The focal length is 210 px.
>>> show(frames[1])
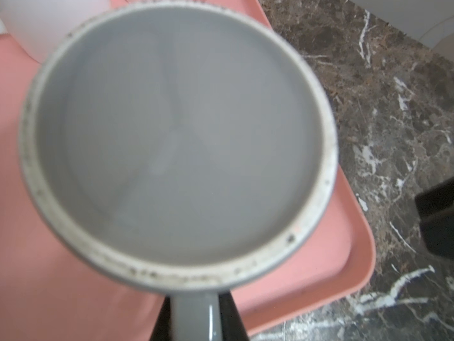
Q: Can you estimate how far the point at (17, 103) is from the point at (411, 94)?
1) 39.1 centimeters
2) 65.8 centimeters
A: 1
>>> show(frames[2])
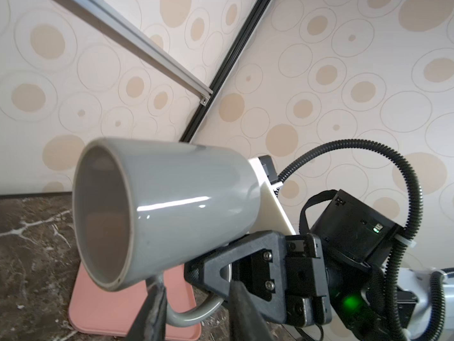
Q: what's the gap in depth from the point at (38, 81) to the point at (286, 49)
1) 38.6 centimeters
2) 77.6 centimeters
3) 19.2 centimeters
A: 1
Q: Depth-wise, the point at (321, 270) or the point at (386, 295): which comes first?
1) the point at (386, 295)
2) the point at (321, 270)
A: 2
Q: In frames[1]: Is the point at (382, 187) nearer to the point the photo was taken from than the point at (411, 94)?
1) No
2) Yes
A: 2
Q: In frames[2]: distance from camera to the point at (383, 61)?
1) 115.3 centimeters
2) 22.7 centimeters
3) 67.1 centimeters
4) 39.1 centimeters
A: 3
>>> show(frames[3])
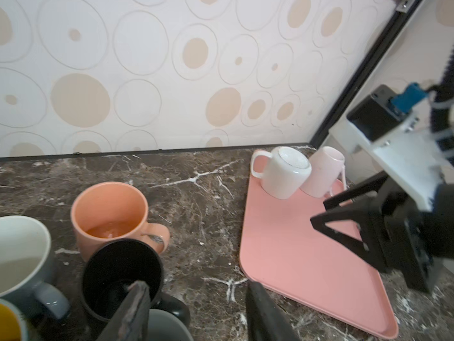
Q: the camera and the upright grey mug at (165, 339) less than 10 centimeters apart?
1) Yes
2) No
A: 2
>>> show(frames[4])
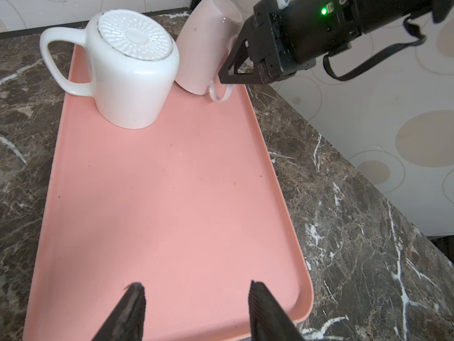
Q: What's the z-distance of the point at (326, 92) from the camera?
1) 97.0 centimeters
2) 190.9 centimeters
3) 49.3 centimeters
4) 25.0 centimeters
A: 3
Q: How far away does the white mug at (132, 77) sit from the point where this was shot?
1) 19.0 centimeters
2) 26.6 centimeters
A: 1
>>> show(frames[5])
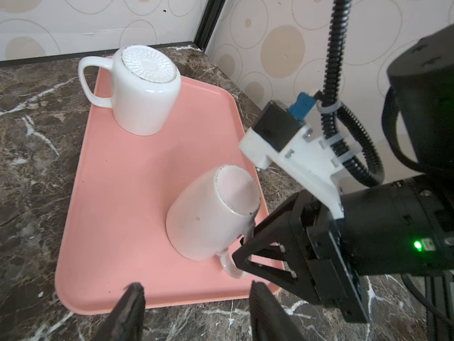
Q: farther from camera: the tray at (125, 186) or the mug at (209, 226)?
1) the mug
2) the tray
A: 2
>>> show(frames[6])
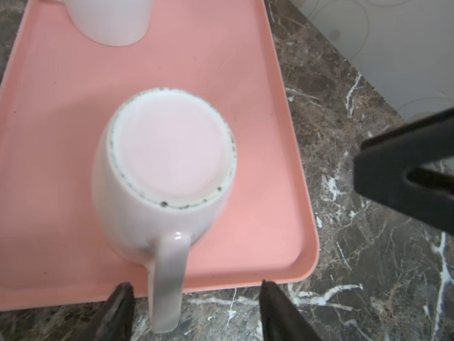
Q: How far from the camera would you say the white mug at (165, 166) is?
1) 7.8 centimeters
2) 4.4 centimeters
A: 1
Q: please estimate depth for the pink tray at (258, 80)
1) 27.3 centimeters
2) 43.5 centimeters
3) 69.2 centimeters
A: 1
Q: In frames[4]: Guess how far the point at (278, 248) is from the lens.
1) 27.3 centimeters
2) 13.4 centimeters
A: 1
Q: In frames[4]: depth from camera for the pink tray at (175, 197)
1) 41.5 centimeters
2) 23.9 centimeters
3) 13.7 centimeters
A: 2
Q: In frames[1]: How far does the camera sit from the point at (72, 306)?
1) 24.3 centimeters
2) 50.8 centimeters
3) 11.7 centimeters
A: 3
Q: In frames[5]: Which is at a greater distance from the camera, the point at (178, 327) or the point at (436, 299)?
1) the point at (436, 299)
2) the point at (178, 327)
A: 1
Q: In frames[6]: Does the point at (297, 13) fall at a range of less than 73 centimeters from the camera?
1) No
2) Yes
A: 2
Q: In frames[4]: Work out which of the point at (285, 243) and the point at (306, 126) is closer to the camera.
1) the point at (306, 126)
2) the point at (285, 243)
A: 2
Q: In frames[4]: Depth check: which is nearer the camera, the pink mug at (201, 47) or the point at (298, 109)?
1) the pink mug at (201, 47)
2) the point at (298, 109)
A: 1
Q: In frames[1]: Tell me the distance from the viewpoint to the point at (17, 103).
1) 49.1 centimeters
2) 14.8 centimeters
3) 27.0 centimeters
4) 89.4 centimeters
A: 2
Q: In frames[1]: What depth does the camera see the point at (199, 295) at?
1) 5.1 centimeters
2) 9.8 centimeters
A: 1
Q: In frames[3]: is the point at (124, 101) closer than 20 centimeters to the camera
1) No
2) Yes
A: 1
